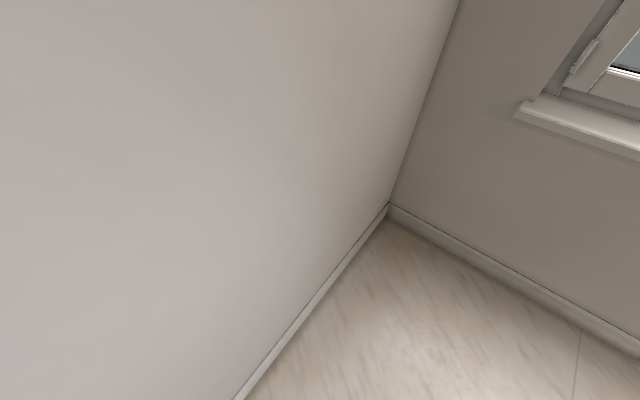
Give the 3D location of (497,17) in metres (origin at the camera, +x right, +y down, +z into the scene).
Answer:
(0.468, -0.481, 0.701)

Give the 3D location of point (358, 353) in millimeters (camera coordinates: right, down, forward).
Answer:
(151, 601, 1042)

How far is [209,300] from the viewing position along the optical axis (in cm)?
45.4

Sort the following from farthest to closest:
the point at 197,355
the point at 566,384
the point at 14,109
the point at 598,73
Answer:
1. the point at 566,384
2. the point at 598,73
3. the point at 197,355
4. the point at 14,109

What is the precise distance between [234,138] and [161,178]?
9.2cm

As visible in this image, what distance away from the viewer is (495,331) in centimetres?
110.4

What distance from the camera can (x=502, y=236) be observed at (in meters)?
1.103

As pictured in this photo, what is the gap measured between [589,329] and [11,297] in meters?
1.690

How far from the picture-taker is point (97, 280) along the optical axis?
0.264m

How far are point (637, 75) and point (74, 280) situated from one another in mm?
1177

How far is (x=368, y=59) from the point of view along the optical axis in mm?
484

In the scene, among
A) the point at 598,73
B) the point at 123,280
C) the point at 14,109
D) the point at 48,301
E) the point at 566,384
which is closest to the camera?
the point at 14,109

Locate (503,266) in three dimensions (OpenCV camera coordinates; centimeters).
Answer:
(81.7, 29.6, 118.5)

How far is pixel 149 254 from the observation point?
0.986 feet

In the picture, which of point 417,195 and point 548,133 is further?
point 417,195

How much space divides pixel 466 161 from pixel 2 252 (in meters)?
1.137

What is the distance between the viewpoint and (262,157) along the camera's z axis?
14.87 inches

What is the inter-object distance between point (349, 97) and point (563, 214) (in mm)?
902

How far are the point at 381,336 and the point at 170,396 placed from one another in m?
0.803

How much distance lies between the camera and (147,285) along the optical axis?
0.322m

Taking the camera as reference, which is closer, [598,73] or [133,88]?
[133,88]

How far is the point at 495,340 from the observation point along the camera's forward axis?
42.62 inches

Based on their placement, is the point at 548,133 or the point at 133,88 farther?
the point at 548,133
